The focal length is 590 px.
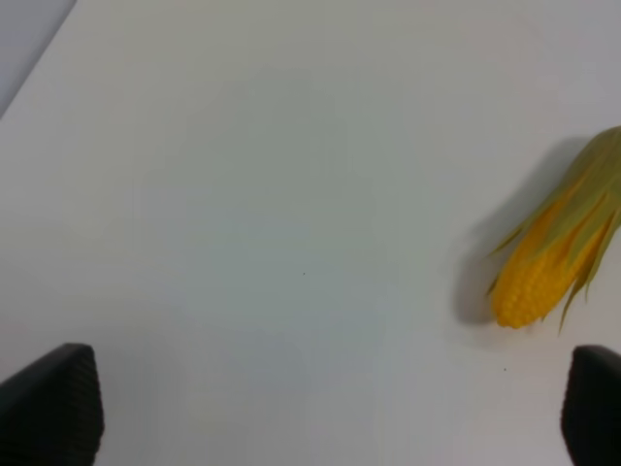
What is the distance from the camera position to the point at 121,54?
47.4 cm

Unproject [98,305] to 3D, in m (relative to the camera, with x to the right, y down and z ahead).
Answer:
(-0.142, 0.045, 0.388)

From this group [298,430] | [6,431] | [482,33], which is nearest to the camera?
[6,431]

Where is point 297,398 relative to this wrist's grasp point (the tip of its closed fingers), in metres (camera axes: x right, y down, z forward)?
(-0.015, 0.070, 0.243)

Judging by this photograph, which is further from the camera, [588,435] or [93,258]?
[93,258]

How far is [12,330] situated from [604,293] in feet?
1.31

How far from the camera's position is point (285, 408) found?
0.36 metres

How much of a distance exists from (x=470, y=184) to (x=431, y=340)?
13.0cm

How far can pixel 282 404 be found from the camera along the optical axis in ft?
1.20

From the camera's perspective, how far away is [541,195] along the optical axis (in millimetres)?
452

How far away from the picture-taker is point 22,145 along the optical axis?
1.435 feet

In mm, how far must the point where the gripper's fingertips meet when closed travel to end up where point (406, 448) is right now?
257

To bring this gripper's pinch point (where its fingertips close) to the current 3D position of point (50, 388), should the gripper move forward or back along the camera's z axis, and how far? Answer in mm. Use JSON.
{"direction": "back", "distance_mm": 21}

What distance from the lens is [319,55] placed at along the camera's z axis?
0.49 metres

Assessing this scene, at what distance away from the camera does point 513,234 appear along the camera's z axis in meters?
0.41

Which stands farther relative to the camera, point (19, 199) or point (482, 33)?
point (482, 33)

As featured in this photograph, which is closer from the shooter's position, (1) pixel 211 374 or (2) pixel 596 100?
(1) pixel 211 374

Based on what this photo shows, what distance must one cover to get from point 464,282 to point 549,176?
0.12 metres

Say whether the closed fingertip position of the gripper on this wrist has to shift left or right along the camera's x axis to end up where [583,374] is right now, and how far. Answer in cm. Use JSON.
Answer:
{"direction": "right", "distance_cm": 4.9}

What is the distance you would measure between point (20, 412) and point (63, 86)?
41.9 centimetres

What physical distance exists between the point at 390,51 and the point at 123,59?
21.7 cm

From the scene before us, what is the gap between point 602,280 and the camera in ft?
1.40

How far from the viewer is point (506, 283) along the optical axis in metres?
0.38

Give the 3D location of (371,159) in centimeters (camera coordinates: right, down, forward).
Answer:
(4.3, -5.9, 45.4)

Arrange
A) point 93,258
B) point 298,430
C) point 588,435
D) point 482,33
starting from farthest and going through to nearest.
1. point 482,33
2. point 93,258
3. point 298,430
4. point 588,435

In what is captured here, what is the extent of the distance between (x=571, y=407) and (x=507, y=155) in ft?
1.21

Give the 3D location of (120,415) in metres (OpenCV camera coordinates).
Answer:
(-0.117, 0.107, 0.354)
